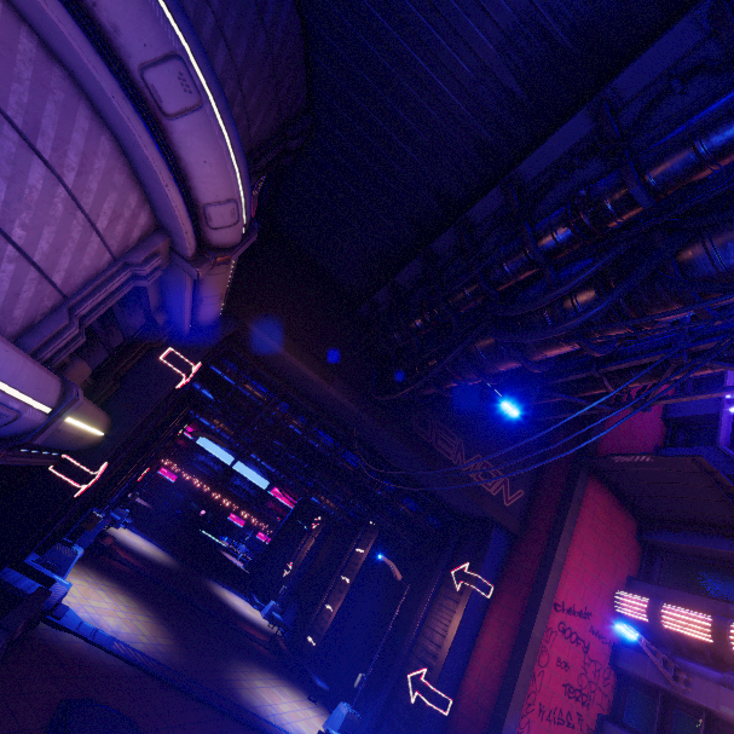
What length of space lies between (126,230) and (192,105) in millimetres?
2345

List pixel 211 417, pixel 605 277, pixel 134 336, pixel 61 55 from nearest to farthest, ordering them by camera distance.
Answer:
pixel 61 55 → pixel 605 277 → pixel 134 336 → pixel 211 417

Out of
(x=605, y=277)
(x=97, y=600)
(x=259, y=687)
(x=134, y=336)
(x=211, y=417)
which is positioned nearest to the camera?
(x=605, y=277)

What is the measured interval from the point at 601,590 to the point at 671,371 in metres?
8.59

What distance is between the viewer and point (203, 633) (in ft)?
52.6

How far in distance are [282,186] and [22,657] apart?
43.0 ft

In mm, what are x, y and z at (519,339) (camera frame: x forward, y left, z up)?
(7211, -2855, 517)

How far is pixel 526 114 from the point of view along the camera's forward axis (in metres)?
7.15

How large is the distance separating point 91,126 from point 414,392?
10459mm

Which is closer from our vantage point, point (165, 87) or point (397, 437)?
point (165, 87)

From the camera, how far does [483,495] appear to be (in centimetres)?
1494

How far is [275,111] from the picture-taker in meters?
8.28

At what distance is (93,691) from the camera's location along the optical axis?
8.52m

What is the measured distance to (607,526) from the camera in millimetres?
14967

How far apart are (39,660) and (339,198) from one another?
13083mm

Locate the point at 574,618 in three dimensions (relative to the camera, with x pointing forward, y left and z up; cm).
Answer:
(1328, -720, -870)

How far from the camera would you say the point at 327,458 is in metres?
16.9

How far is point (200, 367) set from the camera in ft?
46.1

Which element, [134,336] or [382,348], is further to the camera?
[382,348]

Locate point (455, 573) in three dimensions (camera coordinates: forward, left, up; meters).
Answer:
(15.78, -3.62, -8.47)

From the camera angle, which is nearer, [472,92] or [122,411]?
[472,92]

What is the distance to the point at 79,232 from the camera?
19.3 ft

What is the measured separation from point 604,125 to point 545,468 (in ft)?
45.8
